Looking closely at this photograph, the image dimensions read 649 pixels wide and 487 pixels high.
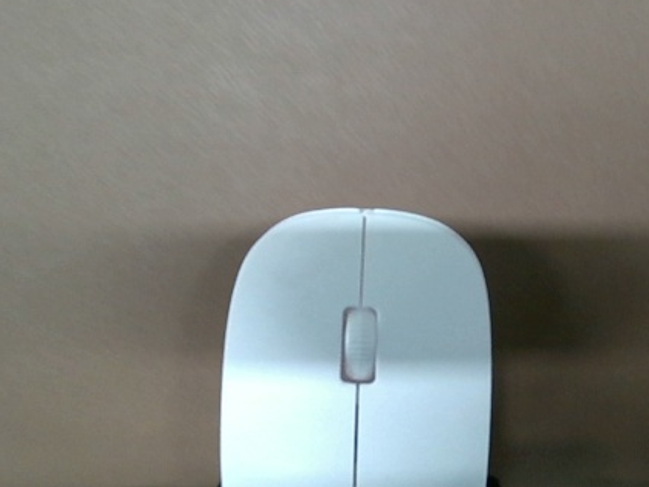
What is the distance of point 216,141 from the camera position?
0.143 m

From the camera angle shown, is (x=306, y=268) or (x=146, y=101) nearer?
(x=306, y=268)

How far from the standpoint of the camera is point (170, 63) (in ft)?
0.465

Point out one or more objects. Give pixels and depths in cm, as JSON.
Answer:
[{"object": "glossy white oval plastic mouse", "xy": [355, 415], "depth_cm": 12.0}]

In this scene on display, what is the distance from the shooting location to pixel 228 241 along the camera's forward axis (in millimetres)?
146

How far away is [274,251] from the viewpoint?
0.125 meters

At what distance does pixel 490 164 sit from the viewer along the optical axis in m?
0.139

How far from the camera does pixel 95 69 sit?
143 mm

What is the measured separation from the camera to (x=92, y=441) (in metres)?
0.156

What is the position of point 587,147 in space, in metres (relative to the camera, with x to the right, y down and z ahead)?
(0.062, -0.023, 0.136)

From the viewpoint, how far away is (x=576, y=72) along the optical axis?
0.134 meters

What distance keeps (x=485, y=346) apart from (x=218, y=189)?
7.2 cm

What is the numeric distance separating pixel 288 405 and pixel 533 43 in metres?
0.097

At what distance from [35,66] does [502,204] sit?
112 mm

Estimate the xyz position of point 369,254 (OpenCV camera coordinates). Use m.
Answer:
(0.010, 0.002, 0.123)

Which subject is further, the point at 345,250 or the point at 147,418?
the point at 147,418

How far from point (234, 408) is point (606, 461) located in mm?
98
